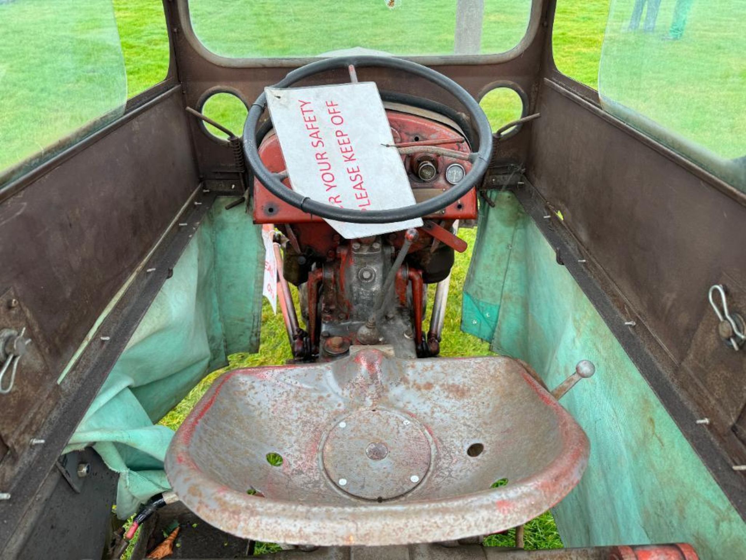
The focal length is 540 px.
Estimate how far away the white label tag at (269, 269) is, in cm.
199.9
